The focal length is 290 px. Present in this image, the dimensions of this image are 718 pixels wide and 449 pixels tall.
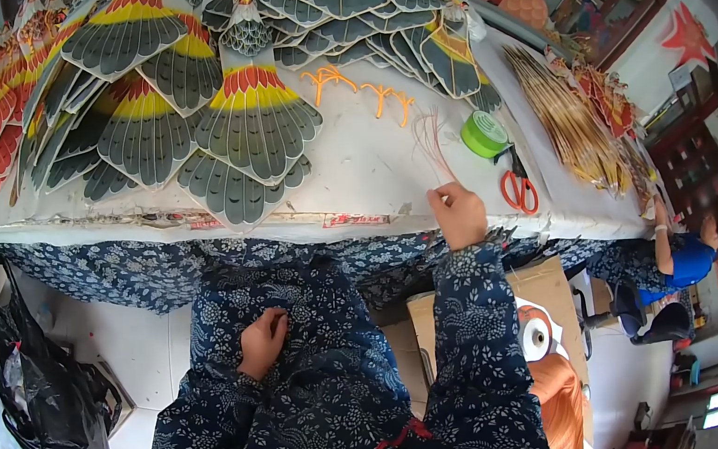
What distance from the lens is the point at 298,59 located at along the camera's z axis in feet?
1.816

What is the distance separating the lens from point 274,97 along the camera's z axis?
16.98 inches

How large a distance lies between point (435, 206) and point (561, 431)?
78.1 cm

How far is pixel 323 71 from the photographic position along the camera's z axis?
0.555 meters

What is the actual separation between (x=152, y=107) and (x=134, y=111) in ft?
0.120

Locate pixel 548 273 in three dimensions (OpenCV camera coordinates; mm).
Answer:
(683, 166, 863)

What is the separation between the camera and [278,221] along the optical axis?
408mm

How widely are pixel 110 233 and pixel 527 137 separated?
101.8 cm

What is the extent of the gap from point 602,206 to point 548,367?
0.602 meters

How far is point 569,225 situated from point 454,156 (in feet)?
1.344

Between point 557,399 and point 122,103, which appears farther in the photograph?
point 557,399

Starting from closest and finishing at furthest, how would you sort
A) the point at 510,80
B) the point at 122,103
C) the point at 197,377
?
the point at 122,103 → the point at 197,377 → the point at 510,80

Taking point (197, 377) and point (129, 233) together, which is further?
point (197, 377)

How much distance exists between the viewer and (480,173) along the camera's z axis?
0.569 meters

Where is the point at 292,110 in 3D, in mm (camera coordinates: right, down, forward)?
(-109, -190, 446)

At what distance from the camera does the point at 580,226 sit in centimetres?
66.7

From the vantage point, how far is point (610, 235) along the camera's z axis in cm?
82.7

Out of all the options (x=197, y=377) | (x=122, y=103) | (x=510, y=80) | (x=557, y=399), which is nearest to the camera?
(x=122, y=103)

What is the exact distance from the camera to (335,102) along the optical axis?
0.547 m

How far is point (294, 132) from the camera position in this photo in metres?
0.435

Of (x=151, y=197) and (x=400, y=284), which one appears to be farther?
(x=400, y=284)

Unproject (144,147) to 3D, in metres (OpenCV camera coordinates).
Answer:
(-0.335, -0.127, 0.348)

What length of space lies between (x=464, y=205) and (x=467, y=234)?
0.044 m
